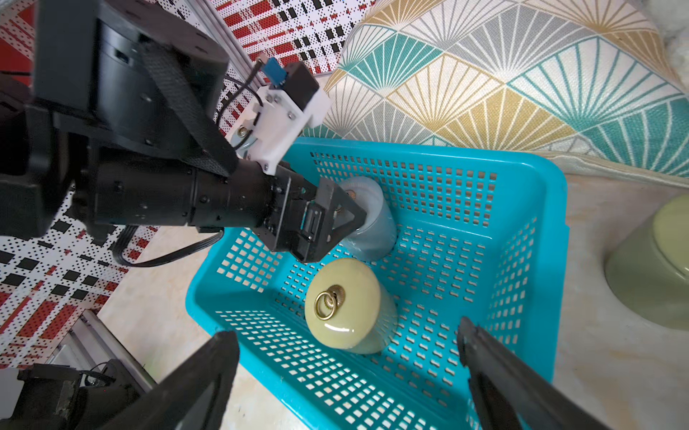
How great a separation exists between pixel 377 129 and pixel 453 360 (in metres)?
0.260

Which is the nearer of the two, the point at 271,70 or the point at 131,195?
the point at 131,195

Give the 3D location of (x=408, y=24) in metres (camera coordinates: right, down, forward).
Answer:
(0.079, -0.219, 0.300)

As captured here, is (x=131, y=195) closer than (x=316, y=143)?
Yes

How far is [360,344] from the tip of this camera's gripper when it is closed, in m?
0.144

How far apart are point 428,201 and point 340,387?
216 millimetres

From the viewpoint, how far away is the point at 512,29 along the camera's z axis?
23.6 centimetres

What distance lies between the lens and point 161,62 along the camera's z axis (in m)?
0.111

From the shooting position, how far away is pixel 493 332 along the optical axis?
21.7 cm

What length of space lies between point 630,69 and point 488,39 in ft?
0.374

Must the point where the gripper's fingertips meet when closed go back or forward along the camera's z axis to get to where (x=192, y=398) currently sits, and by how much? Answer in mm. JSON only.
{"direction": "back", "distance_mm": 23}

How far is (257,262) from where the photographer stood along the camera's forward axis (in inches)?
14.23

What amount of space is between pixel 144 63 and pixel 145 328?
51.0 centimetres

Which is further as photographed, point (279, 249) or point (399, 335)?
point (399, 335)

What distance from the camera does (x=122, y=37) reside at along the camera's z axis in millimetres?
106

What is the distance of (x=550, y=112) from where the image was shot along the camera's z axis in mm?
217

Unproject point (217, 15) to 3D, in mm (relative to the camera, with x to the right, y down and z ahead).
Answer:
(-360, -516, 676)

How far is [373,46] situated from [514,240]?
277 millimetres

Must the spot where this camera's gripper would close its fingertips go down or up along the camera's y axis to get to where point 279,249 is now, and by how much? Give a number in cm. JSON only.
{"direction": "up", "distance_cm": 2.2}

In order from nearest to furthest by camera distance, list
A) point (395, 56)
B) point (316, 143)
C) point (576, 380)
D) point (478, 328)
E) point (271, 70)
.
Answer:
1. point (478, 328)
2. point (271, 70)
3. point (576, 380)
4. point (395, 56)
5. point (316, 143)

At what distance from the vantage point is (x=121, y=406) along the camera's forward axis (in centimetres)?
35.3

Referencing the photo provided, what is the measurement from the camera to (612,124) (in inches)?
7.79

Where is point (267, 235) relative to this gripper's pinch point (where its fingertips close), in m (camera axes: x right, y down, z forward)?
(-0.068, -0.032, 0.113)

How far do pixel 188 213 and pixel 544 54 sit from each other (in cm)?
32.4

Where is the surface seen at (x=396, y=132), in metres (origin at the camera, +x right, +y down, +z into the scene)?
(0.063, -0.092, 0.297)

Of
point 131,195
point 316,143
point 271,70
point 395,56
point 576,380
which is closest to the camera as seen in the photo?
point 131,195

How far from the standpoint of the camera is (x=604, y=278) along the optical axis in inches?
9.40
